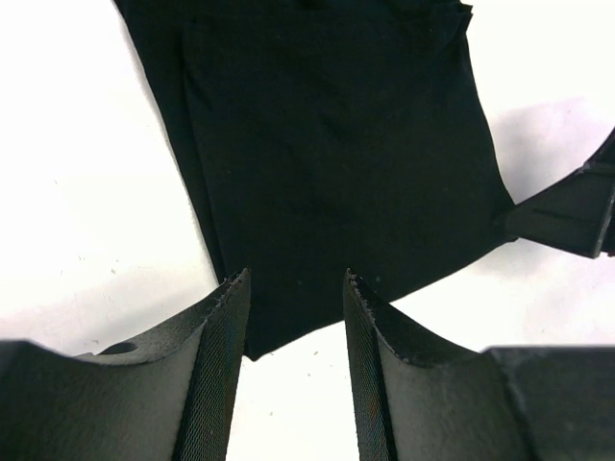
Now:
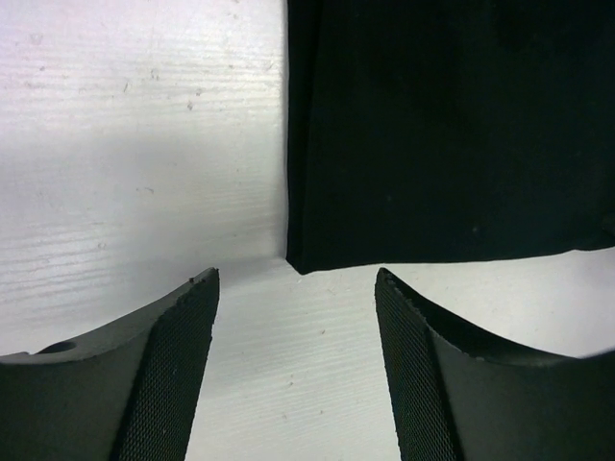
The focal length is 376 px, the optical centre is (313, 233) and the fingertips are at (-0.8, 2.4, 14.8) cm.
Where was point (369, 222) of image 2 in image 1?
[289, 305]
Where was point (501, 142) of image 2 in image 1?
[370, 210]
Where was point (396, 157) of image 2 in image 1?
[292, 251]
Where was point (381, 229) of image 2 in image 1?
[301, 307]
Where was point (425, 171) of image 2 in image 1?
[318, 252]
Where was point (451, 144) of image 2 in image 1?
[330, 226]
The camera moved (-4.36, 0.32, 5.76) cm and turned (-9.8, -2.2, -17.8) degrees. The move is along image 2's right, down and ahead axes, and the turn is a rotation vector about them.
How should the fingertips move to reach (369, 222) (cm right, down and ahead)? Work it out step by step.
Match in image 1: (289, 305)
Lens distortion: small
Corrected for the turn = (289, 305) rotated by (9.8, 2.2, 17.8) degrees = (293, 232)
Parallax in x = 293 - 369 = -76 px
Pixels from centre = 293 - 313 = -20 px
Depth = (focal length * move right - pixels from centre * move ahead) / parallax = (376 * (-4.36) - (-20) * 5.76) / (-76) = (-1639.36 - (-115.2)) / (-76) = -1524.16 / (-76) = 20.1 cm
Right of the camera = (x - centre x) * depth / focal length = (369 - 313) * 20.1 / 376 = 3.0 cm
Down from the camera = (y - centre y) * depth / focal length = (222 - 233) * 20.1 / 376 = -0.6 cm
From the fingertips = (right, down, depth) - fingertips = (3.0, -0.6, 20.1) - (-0.8, 2.4, 14.8) = (3.8, -3.0, 5.3) cm
Would closing now pinch that exact spot? no
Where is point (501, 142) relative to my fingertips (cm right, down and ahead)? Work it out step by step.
Match in image 1: (370, 210)
Lens distortion: small
Corrected for the turn = (370, 210) rotated by (9.8, 2.2, 17.8) degrees = (401, 166)
Parallax in x = 401 - 501 = -100 px
Pixels from centre = 401 - 313 = 88 px
Depth = (focal length * move right - pixels from centre * move ahead) / parallax = (376 * (-4.36) - 88 * 5.76) / (-100) = (-1639.36 - 506.88) / (-100) = -2146.24 / (-100) = 21.5 cm
Right of the camera = (x - centre x) * depth / focal length = (501 - 313) * 21.5 / 376 = 10.8 cm
Down from the camera = (y - centre y) * depth / focal length = (142 - 233) * 21.5 / 376 = -5.2 cm
From the fingertips = (right, down, depth) - fingertips = (10.8, -5.2, 21.5) - (-0.8, 2.4, 14.8) = (11.6, -7.6, 6.7) cm
Would closing now pinch that exact spot? no
